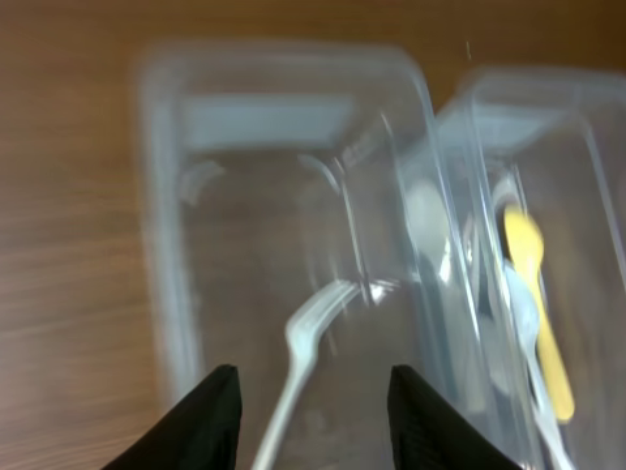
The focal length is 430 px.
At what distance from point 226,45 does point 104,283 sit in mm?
175

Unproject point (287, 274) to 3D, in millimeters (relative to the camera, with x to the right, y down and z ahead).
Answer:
(-16, 26, 272)

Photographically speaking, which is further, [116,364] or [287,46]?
[287,46]

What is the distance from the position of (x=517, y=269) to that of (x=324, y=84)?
20.8 cm

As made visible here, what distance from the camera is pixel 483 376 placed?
11.66 inches

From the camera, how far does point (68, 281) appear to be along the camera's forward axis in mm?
236

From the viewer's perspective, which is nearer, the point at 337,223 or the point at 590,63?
the point at 337,223

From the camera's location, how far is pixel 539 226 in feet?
1.110

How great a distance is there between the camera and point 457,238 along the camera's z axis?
1.023 ft

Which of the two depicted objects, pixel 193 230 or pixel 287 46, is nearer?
pixel 193 230

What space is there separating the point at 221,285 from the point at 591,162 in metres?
0.336

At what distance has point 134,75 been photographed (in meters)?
0.268

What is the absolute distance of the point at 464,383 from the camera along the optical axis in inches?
11.48

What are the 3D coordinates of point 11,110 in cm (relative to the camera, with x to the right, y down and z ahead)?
(-17.4, -7.2, 24.4)

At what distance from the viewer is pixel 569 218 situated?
349mm

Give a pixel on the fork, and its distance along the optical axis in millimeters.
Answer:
[298, 346], 265 millimeters

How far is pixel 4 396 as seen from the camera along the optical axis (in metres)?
0.218

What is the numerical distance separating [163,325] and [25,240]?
0.088 meters
